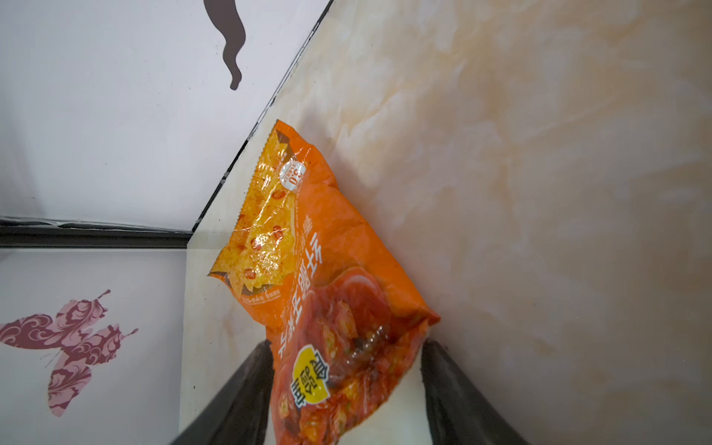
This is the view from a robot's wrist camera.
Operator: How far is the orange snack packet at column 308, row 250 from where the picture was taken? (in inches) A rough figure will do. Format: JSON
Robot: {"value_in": 5}
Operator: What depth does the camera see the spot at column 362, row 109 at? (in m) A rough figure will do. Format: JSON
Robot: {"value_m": 0.14}
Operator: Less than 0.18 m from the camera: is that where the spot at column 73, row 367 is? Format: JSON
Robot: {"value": false}
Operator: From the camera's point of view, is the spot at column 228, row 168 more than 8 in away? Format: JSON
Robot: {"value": true}
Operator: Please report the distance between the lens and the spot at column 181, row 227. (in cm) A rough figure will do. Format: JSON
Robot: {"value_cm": 58}
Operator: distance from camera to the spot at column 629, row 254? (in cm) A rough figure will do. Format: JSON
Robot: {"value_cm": 6}
